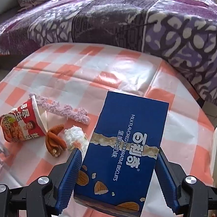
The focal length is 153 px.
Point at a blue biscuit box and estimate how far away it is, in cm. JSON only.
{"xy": [125, 149], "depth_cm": 11.0}
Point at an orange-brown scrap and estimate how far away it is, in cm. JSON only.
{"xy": [55, 141], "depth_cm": 22.4}
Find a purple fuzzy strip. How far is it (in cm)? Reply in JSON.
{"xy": [66, 109], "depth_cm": 26.7}
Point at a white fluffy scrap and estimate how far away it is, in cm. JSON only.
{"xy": [75, 136], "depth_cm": 21.4}
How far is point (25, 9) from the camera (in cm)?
120.6
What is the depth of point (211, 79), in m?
0.339
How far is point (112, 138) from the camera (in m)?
0.116
